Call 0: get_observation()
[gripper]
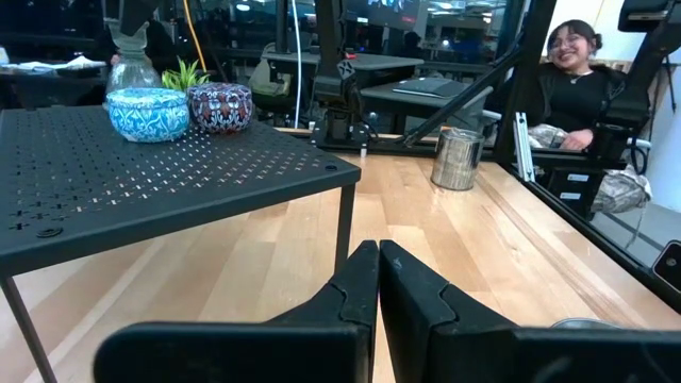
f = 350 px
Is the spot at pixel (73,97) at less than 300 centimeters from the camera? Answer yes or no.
Yes
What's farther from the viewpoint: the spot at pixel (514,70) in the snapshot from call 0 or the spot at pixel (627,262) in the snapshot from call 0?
spot at pixel (514,70) in the snapshot from call 0
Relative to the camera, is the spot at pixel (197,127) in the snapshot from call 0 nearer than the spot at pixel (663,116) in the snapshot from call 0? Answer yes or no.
Yes
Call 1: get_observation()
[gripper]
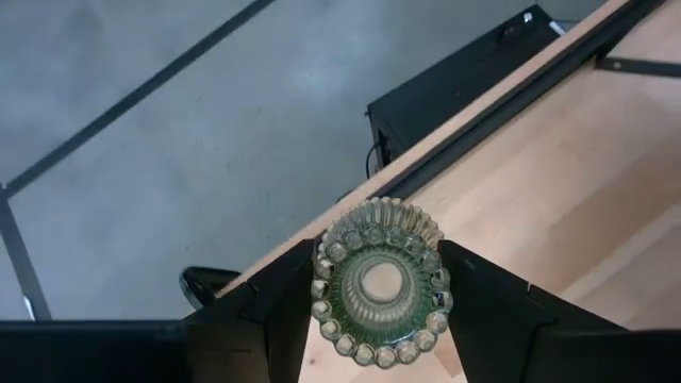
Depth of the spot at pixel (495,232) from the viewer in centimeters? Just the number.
31.3
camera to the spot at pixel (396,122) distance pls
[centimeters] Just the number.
74.4
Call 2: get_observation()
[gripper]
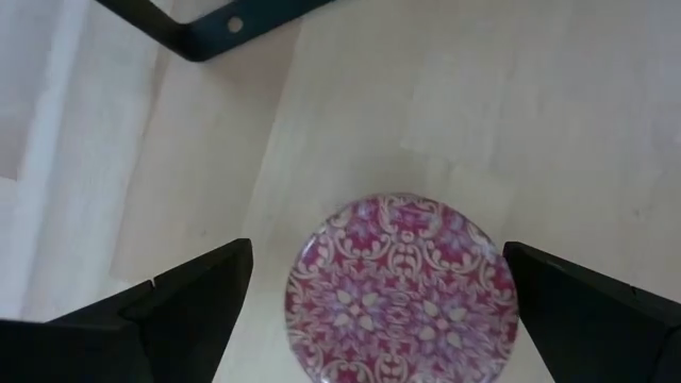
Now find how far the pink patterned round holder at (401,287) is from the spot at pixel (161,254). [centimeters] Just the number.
9.8
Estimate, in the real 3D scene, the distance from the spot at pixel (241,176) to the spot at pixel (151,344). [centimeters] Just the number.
7.8
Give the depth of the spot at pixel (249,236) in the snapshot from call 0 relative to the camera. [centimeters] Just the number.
42.1
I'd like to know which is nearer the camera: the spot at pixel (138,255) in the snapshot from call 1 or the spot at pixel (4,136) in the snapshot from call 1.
spot at pixel (138,255) in the snapshot from call 1
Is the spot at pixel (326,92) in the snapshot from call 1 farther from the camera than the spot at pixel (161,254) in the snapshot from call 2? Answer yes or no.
Yes
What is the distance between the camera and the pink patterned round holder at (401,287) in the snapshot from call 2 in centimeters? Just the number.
8.8
